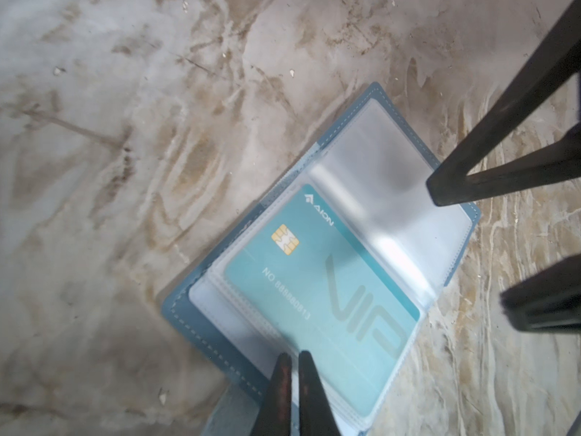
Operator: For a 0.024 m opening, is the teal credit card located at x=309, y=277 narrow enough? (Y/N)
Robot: N
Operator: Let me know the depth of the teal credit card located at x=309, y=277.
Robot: 10.8 cm
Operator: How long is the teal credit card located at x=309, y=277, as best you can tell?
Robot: 8.6 cm
